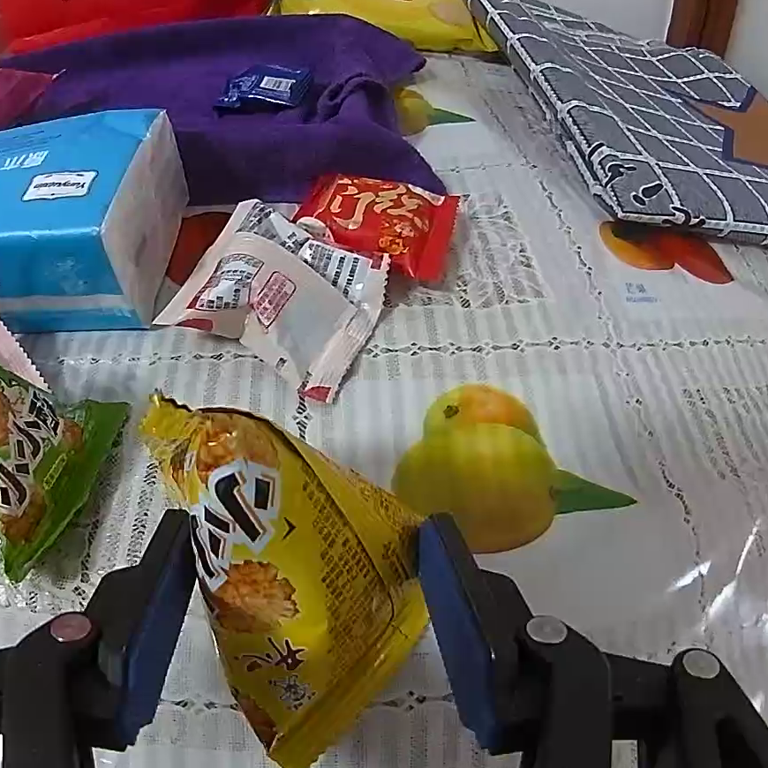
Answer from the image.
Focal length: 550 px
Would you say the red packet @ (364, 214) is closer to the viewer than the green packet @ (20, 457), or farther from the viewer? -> Farther
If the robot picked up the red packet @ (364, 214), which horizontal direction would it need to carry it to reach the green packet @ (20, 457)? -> Left
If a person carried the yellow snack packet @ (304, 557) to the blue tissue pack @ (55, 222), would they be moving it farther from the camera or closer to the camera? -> Farther
